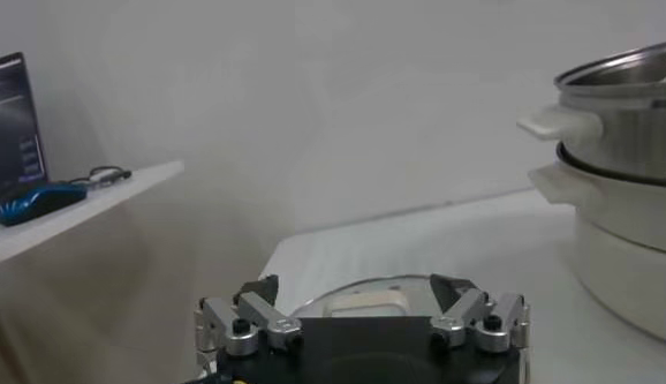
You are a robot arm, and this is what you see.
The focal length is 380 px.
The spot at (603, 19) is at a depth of 58.9 cm.
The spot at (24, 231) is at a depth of 38.4 cm.
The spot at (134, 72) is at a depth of 72.7 cm.
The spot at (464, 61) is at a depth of 63.8 cm.
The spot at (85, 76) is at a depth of 74.4 cm.
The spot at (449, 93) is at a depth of 65.8 cm.
